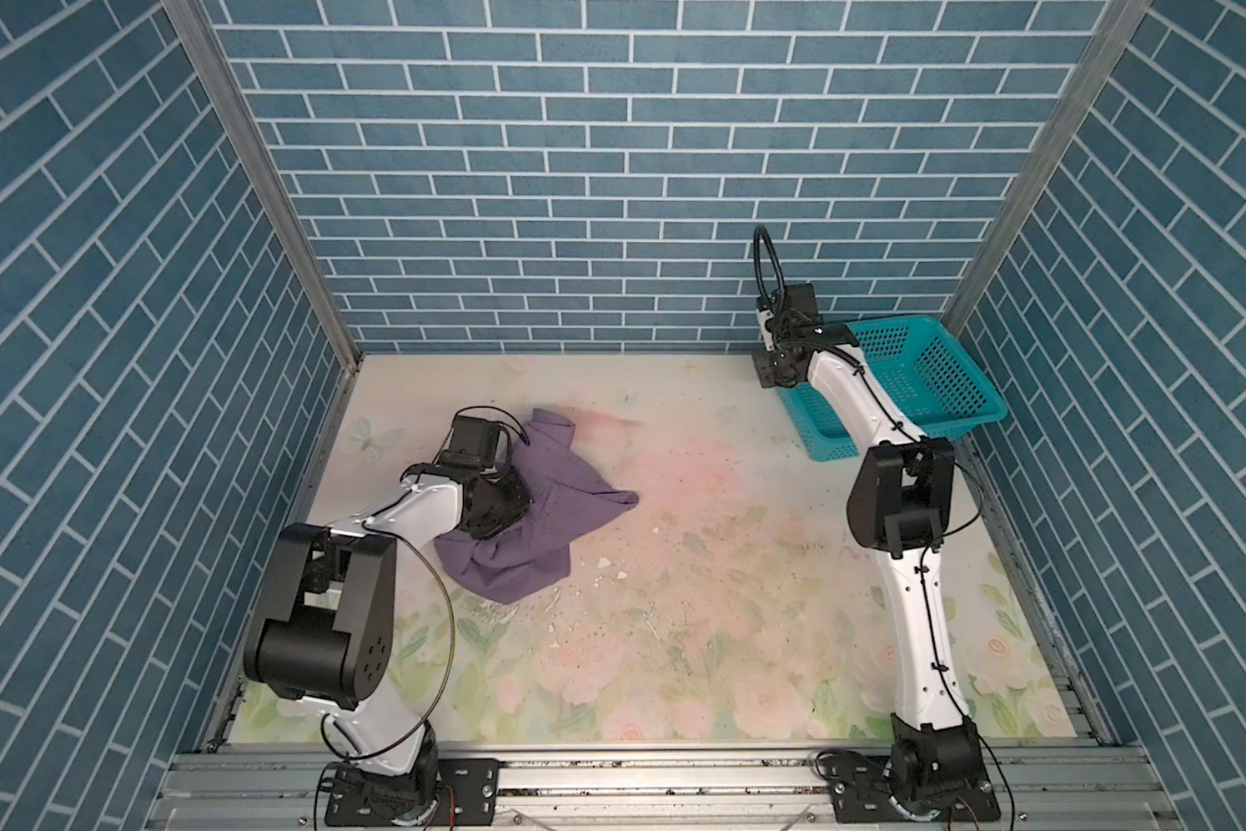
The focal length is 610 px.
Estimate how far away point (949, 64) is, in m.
0.851
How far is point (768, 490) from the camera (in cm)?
105.1
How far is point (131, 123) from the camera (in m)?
0.717
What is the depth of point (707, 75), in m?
0.855
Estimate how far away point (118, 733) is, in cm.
68.8
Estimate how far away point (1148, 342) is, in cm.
76.8
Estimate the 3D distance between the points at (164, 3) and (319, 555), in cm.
74.0
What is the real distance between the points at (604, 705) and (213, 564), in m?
0.576
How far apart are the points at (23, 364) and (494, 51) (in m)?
0.642
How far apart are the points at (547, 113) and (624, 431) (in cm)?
53.5
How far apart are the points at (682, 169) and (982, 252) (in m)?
0.556
